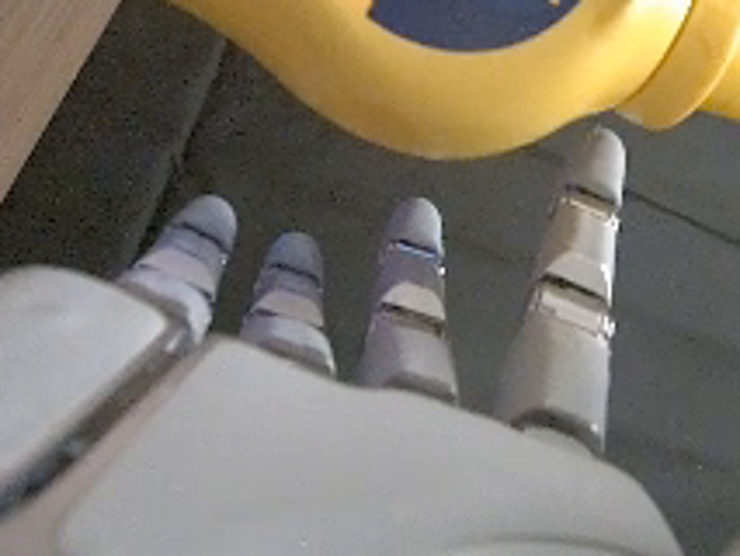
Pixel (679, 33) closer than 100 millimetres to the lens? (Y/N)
N
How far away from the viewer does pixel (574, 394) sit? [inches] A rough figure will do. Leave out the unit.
5
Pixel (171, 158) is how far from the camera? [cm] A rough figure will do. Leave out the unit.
54
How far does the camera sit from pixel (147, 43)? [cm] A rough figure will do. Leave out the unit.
55
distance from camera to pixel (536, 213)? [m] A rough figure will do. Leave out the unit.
0.58
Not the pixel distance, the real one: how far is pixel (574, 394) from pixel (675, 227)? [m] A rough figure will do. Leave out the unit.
0.54
